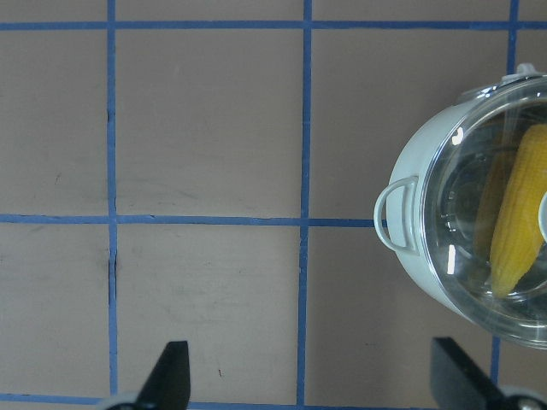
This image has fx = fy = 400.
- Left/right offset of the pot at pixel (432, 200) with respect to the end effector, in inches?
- 5.0 in to the right
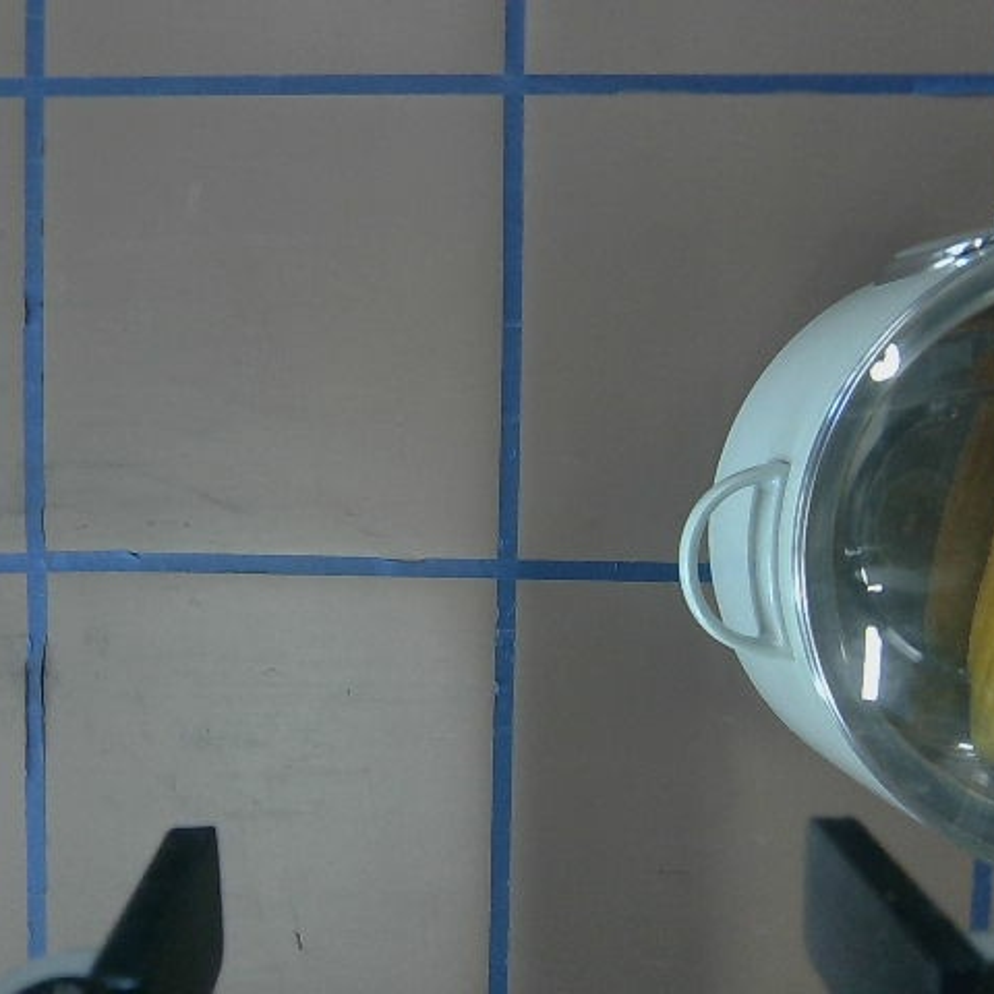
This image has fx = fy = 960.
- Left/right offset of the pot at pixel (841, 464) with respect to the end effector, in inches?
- 5.3 in to the right
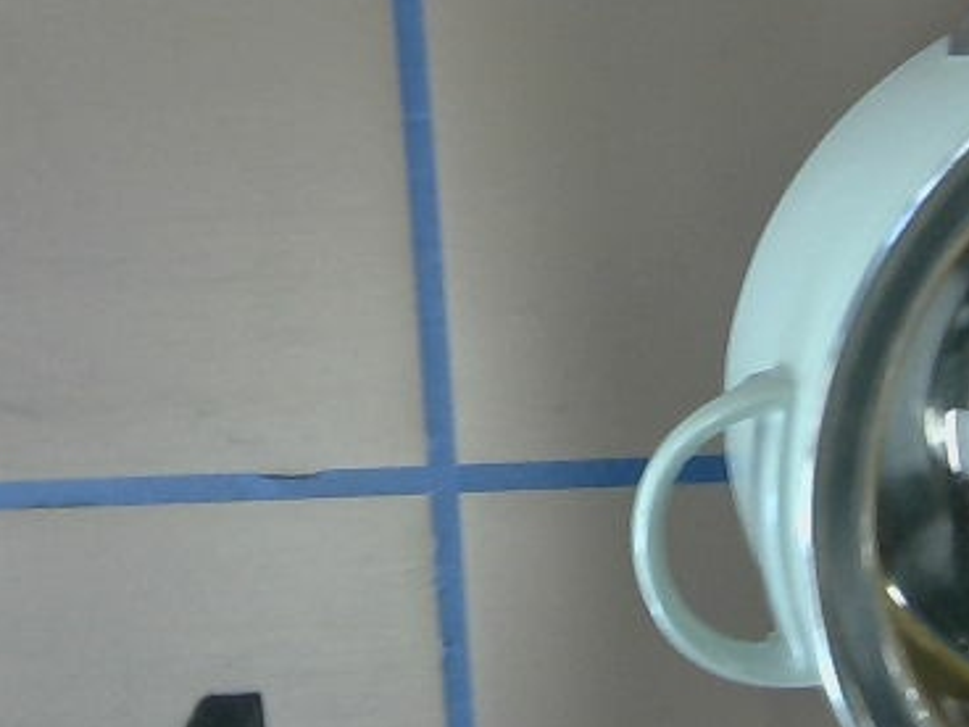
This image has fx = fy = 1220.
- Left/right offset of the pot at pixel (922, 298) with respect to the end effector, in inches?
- 2.9 in to the right
